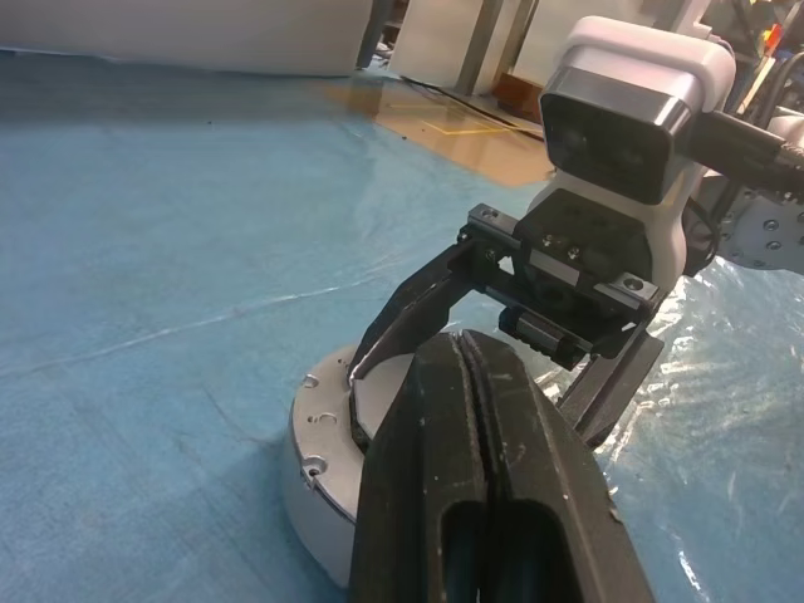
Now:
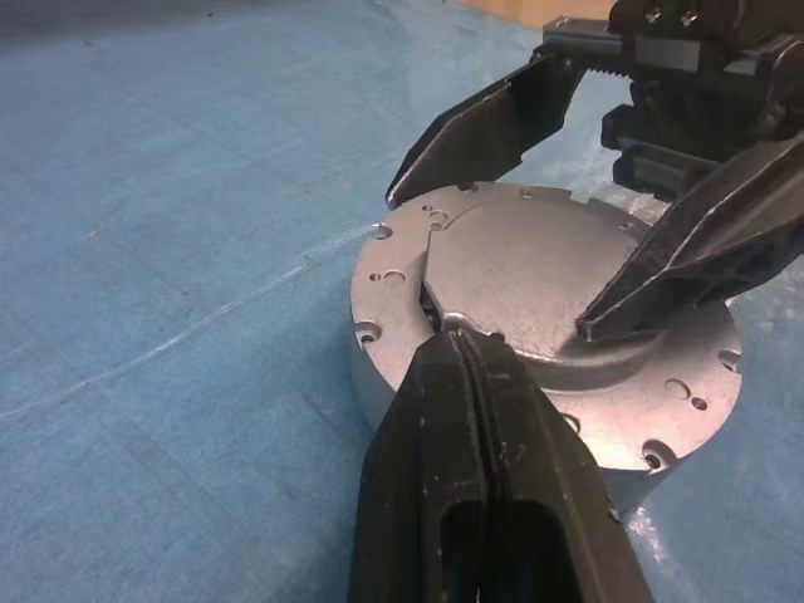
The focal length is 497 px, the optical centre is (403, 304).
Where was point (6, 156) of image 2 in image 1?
[24, 204]
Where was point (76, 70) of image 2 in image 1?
[92, 150]
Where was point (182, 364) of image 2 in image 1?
[126, 361]
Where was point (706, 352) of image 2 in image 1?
hidden
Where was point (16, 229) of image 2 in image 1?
[22, 255]
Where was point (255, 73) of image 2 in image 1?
[234, 174]
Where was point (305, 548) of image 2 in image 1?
[181, 479]
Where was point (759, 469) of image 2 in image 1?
hidden
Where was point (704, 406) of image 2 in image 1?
hidden
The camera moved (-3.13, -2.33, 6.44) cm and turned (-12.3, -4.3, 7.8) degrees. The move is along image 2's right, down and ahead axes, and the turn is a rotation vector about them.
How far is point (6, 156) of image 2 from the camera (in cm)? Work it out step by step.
In image 1: (24, 204)
Lens distortion: too large to triangulate
Depth ~ 21.1 cm
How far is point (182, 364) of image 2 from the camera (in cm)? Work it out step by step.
In image 1: (126, 361)
Lens distortion: small
With the camera's turn undone = (126, 361) rotated by (12.3, 4.3, -7.8) degrees = (178, 287)
Parallax in y = 287 - 364 = -77 px
Pixels from centre = 287 - 304 = -17 px
Depth = (focal length * move down - pixels from centre * move ahead) / parallax = (497 * (-2.33) - (-17) * 6.44) / (-77) = (-1158.01 - (-109.48)) / (-77) = -1048.53 / (-77) = 13.6 cm
